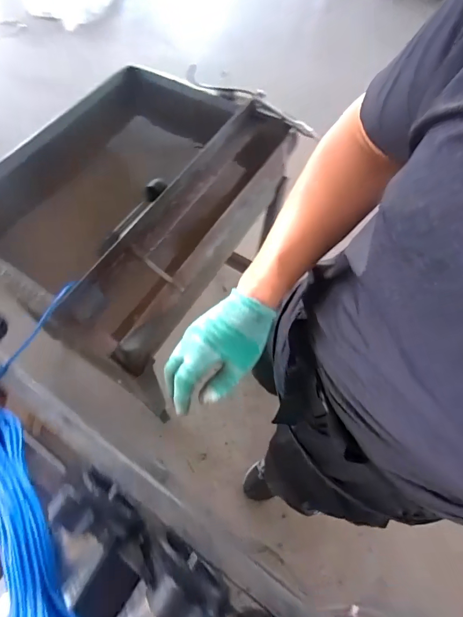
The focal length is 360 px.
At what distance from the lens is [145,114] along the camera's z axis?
3.296 feet

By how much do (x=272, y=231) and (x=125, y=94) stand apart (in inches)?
31.93

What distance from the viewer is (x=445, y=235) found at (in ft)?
0.74

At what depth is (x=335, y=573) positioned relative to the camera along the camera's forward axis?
1.18 metres

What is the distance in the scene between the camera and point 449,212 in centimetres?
22.1

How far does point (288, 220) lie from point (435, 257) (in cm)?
20.7

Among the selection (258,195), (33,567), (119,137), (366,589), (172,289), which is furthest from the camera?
(366,589)

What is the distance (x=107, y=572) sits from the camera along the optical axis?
48.6cm

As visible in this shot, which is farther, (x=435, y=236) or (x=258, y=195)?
(x=258, y=195)

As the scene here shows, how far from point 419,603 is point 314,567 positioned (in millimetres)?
289

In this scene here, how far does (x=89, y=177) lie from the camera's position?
102.3 centimetres

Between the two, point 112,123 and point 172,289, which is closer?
point 172,289

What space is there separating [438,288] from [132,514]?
0.43 m

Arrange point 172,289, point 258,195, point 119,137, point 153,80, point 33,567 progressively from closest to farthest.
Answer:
point 33,567
point 172,289
point 258,195
point 153,80
point 119,137

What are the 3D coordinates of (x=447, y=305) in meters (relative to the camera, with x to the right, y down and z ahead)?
(0.128, -0.004, 0.232)

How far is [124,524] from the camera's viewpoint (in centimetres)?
43.5

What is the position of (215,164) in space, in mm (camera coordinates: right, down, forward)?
(-41, -346, 820)

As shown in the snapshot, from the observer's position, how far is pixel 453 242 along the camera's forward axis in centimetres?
22.1

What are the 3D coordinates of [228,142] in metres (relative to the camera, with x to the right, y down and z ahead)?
(-0.012, -0.404, 0.832)

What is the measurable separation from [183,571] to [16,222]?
957mm

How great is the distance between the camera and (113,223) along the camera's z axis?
3.765 ft

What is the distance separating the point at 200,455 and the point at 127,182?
958 mm

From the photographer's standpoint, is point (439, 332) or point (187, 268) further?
point (187, 268)
